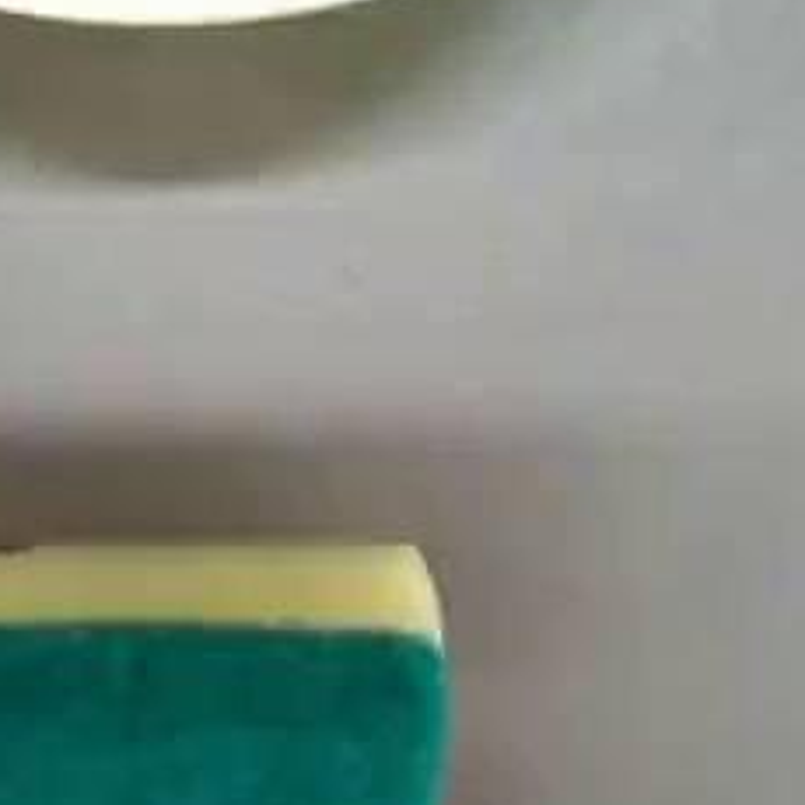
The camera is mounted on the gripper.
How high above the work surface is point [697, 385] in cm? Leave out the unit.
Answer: 0.0
